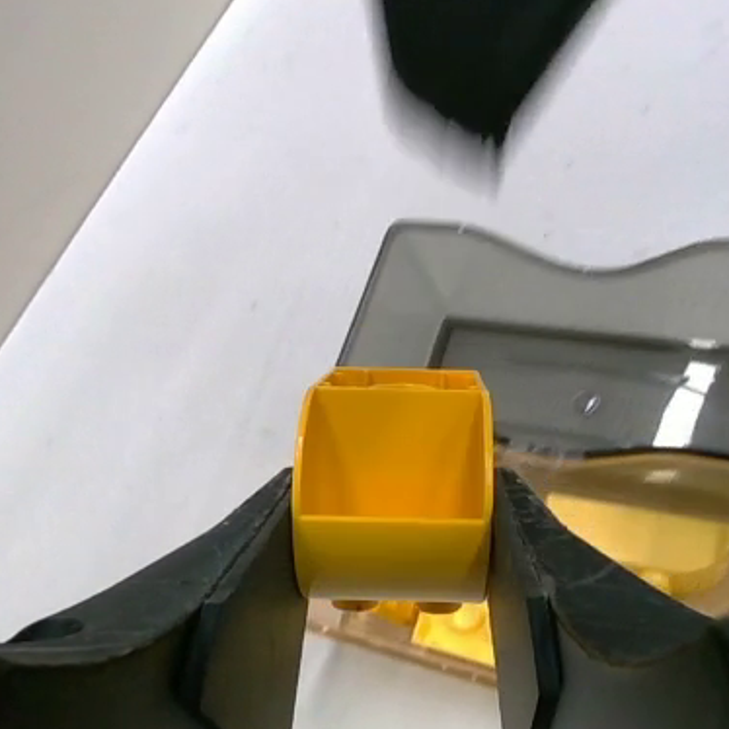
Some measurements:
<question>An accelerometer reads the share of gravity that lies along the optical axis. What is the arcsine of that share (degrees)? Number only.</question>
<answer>53</answer>
